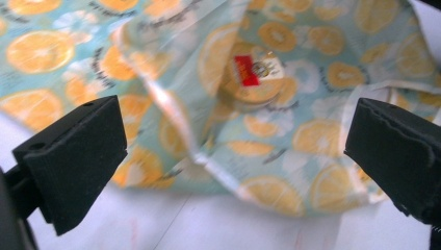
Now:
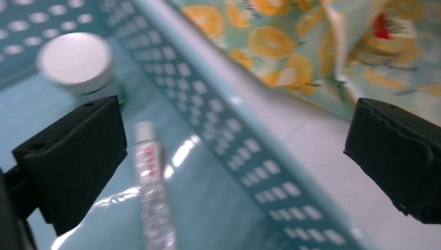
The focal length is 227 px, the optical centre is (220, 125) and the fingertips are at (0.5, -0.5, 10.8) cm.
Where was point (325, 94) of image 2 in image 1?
[189, 179]
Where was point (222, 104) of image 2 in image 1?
out of view
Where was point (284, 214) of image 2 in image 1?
out of view
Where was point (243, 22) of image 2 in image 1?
[93, 96]
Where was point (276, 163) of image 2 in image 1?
out of view
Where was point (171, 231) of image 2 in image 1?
out of view
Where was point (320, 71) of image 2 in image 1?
[173, 156]
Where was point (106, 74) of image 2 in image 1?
out of view
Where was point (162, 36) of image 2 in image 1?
out of view
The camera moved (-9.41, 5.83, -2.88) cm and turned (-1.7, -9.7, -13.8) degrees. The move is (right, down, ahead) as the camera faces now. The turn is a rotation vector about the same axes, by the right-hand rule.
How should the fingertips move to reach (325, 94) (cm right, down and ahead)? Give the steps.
In image 1: (189, 179)
Lens distortion: small
Without the rotation = (189, 179) rotated by (1.7, 9.7, 13.8) degrees = (216, 167)
Shift in x = 216 - 325 = -109 px
Pixels from centre = 216 - 220 = -4 px
Depth = (focal length * move right - pixels from centre * move ahead) / shift = (227 * (-9.41) - (-4) * (-2.88)) / (-109) = (-2136.07 - 11.52) / (-109) = -2147.59 / (-109) = 19.7 cm
Right of the camera = (x - centre x) * depth / focal length = (325 - 220) * 19.7 / 227 = 9.1 cm
Down from the camera = (y - centre y) * depth / focal length = (94 - 125) * 19.7 / 227 = -2.7 cm
Offset = (right, down, depth) - fingertips = (9.1, -2.7, 19.7) - (0.5, -0.5, 10.8) = (8.6, -2.2, 8.9) cm
If I closed now, would that point be between the fingertips? no
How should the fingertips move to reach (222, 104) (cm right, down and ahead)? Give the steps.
In image 1: out of view, so can't triangulate
Depth by eye ≈ 12.3 cm
Right of the camera = (x - centre x) * depth / focal length = (222 - 220) * 12.3 / 227 = 0.1 cm
Down from the camera = (y - centre y) * depth / focal length = (104 - 125) * 12.3 / 227 = -1.1 cm
Offset = (right, down, depth) - fingertips = (0.1, -1.1, 12.3) - (0.5, -0.5, 10.8) = (-0.4, -0.6, 1.5) cm
If I closed now, would that point be between the fingertips? no
